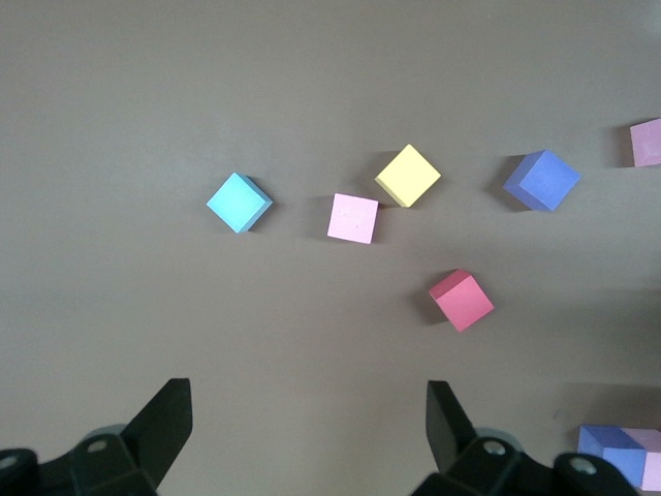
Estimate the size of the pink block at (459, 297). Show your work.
True size ≈ 7.5 cm
Opposite edges: (445, 278), (476, 320)
Apparent size = √((476 − 445)² + (320 − 278)²) = 52 px
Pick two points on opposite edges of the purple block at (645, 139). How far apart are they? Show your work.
True size ≈ 5.9 cm
Opposite edges: (645, 123), (645, 165)
Apparent size = 165 − 123 = 42 px
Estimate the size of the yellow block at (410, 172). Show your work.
True size ≈ 6.5 cm
Opposite edges: (390, 194), (424, 159)
Apparent size = √((424 − 390)² + (194 − 159)²) = 49 px
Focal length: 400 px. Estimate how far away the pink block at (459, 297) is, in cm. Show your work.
Distance = focal length × true size / apparent size = 400 × 7.5 / 52 = 57.7 cm
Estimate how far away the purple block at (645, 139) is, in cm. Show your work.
Distance = focal length × true size / apparent size = 400 × 5.9 / 42 = 56.2 cm
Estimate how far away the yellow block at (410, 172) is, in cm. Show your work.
Distance = focal length × true size / apparent size = 400 × 6.5 / 49 = 53.1 cm
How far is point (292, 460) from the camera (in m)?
0.664
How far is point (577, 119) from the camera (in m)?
0.583
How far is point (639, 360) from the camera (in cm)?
62.3
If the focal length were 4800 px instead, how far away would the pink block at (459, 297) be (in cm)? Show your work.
Distance = focal length × true size / apparent size = 4800 × 7.5 / 52 = 692.3 cm
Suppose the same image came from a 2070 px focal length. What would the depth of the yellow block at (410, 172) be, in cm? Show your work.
Distance = focal length × true size / apparent size = 2070 × 6.5 / 49 = 274.6 cm
